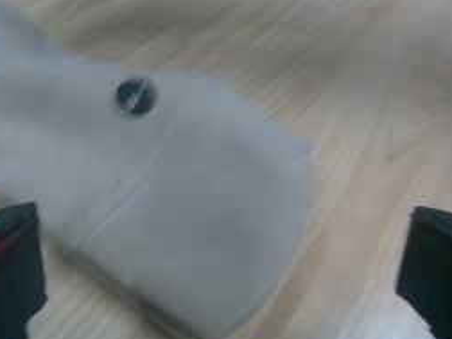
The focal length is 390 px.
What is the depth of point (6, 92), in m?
0.15
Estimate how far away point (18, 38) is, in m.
0.17
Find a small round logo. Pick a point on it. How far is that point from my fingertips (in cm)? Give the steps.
Where the fingertips would meet: at (218, 234), depth ≈ 11.4 cm
Small round logo: at (135, 92), depth ≈ 14.4 cm
Ahead = object depth - fingertip depth = 14.4 - 11.4 = 3.0 cm
Right of the fingertips ≈ -2.8 cm
Down from the fingertips ≈ -5.0 cm
Total distance = √(ahead² + right² + down²) = √(3.0² + (-2.8)² + (-5.0)²) = 6.5 cm
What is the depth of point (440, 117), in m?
0.20
